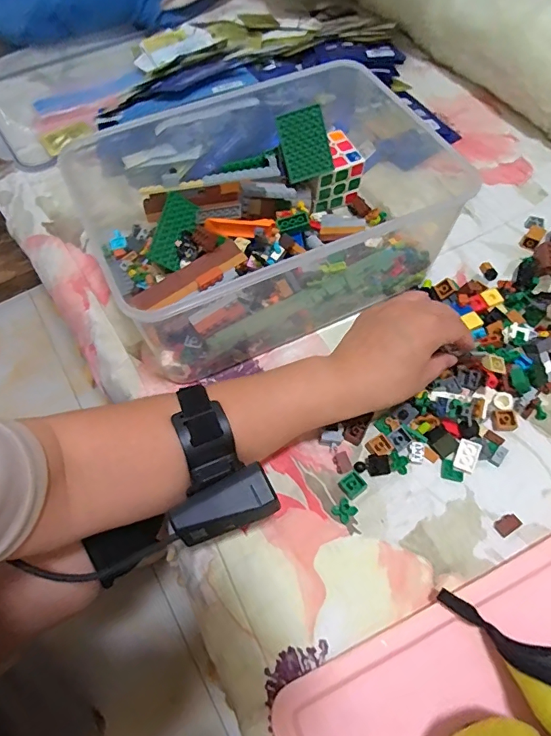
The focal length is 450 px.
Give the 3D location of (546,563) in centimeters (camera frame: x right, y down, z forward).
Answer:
(19.3, 13.9, 32.4)

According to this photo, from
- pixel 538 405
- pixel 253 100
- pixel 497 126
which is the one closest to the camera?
pixel 538 405

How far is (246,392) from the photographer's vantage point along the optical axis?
0.339m

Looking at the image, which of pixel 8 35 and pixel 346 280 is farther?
pixel 8 35

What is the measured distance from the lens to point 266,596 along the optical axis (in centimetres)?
33.0

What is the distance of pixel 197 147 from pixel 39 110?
276mm

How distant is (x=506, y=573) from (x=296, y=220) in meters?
0.354

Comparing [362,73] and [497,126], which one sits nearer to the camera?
[362,73]

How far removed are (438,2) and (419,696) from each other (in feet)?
2.504

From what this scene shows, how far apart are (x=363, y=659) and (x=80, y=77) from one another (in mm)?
805

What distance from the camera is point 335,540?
1.125 feet

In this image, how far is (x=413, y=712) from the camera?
0.295m

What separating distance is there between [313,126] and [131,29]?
1.497 feet

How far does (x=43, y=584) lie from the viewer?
13.96 inches

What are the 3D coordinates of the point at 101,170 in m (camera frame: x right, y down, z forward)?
(-0.215, -0.244, 0.560)

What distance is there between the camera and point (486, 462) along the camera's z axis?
37.1 cm

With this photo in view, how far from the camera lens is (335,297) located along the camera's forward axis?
0.431 meters

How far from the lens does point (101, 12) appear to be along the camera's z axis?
67.1 cm

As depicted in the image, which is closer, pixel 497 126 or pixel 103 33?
pixel 497 126

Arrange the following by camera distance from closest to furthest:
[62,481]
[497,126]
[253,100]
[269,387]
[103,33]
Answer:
[62,481]
[269,387]
[253,100]
[497,126]
[103,33]

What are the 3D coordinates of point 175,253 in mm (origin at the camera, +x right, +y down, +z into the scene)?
(-99, -113, 446)

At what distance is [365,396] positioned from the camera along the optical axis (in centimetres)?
33.8

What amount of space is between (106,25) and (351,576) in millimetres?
820
